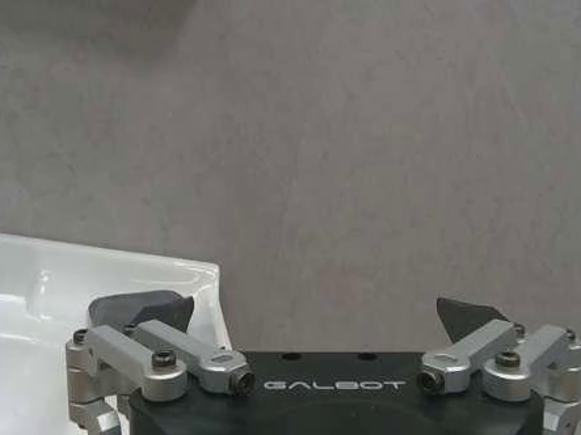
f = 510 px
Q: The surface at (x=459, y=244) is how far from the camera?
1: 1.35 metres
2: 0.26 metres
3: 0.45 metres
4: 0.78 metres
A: 4: 0.78 metres
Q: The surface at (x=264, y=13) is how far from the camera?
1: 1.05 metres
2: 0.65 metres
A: 2: 0.65 metres
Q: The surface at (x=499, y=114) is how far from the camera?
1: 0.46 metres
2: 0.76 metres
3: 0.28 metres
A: 2: 0.76 metres
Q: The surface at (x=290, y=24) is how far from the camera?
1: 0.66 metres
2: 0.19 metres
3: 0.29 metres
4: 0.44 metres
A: 1: 0.66 metres
